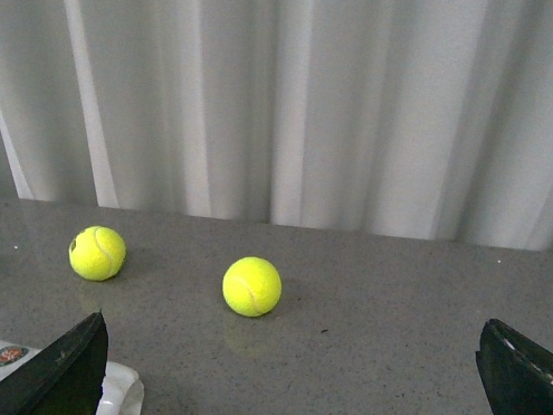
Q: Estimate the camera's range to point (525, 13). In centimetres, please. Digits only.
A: 55.9
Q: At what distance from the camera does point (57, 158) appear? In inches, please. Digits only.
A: 28.0
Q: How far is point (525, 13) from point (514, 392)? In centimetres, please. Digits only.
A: 59.7
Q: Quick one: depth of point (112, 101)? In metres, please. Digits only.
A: 0.629
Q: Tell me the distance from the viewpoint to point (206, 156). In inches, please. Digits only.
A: 25.8
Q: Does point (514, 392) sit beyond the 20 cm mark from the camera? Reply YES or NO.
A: NO.
